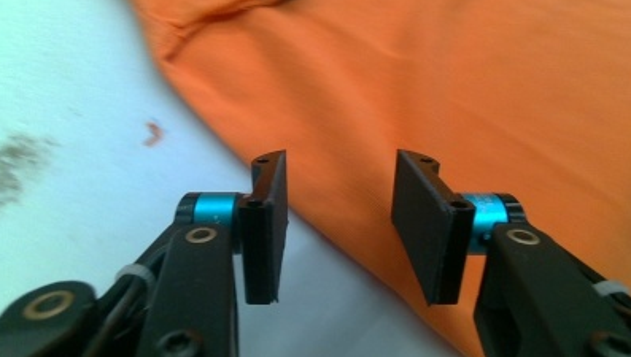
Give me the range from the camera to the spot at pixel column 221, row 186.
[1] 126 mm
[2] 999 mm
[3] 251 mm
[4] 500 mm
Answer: [1]
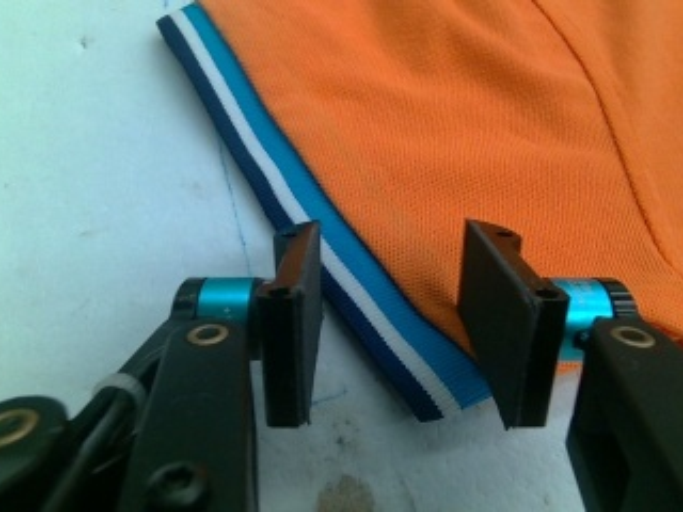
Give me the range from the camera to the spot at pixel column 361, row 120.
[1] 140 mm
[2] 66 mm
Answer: [1]
